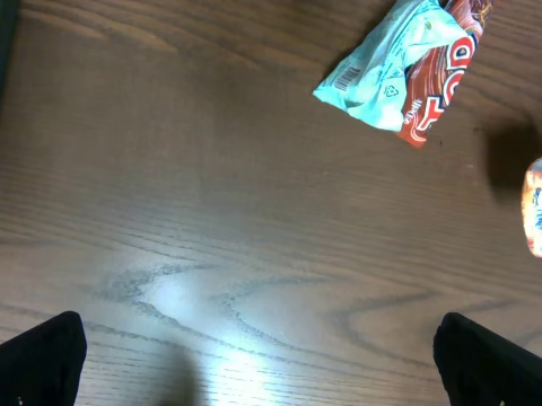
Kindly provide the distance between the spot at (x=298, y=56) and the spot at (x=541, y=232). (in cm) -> In the real scene, the spot at (x=298, y=56) and the spot at (x=541, y=232) are separated by 24.6 cm, point to point.
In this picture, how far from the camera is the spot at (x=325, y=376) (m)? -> The range from the camera to the spot at (x=325, y=376) is 0.358 m.
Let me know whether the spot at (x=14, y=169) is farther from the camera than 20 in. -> Nope.
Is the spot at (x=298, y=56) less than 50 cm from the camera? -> Yep.
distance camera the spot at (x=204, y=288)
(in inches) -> The distance from the camera to the spot at (x=204, y=288) is 13.2 in.
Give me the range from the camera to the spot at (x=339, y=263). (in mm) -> From the lens, the spot at (x=339, y=263) is about 350 mm away.
